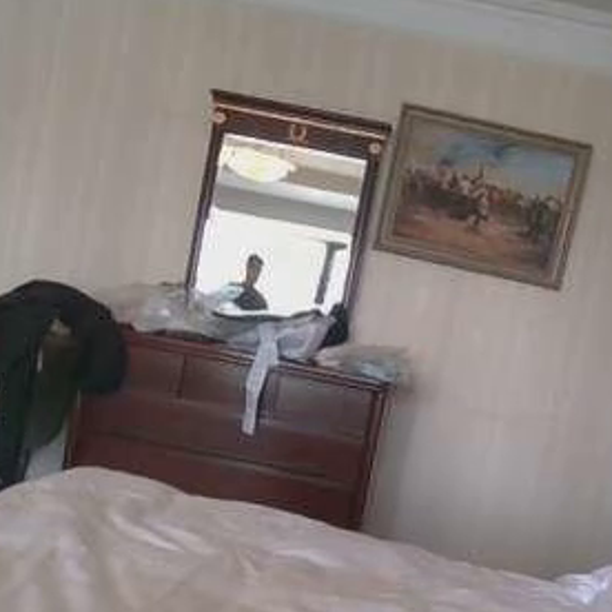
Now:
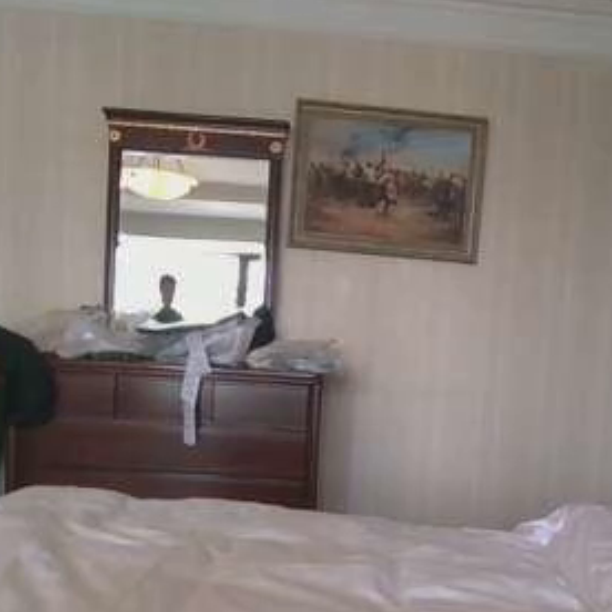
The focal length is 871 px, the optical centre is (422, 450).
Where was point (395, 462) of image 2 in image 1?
[449, 478]
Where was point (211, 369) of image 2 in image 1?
[279, 362]
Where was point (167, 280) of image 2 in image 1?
[254, 259]
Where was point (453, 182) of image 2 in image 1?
[548, 205]
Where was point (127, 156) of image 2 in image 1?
[229, 138]
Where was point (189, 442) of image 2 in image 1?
[247, 431]
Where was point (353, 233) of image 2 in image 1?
[440, 244]
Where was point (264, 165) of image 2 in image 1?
[362, 164]
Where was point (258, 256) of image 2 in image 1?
[345, 247]
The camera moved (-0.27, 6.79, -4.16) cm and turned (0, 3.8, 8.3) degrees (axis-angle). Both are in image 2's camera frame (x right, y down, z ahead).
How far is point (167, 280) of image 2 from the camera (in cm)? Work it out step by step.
Same point in image 1: (254, 259)
Lens distortion: small
With the camera's turn undone = (254, 259) rotated by (0, -3.8, -8.3) degrees = (167, 287)
Shift in y = 287 - 280 = 7 px, too small to triangulate
Estimated depth ≈ 364.6 cm
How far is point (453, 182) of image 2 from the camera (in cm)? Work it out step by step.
Same point in image 1: (548, 205)
Lens distortion: small
With the camera's turn undone = (548, 205) rotated by (0, -3.8, -8.3) degrees = (453, 195)
Shift in y = 195 - 182 = 13 px
Pixels from centre = 195 - 450 = -255 px
Depth = (focal length · move down - pixels from centre · move ahead) / shift = (871 · 6.79 - (-255) · (-4.16)) / 13 = (5914.09 - 1060.8) / 13 = 4853.29 / 13 = 373.3 cm
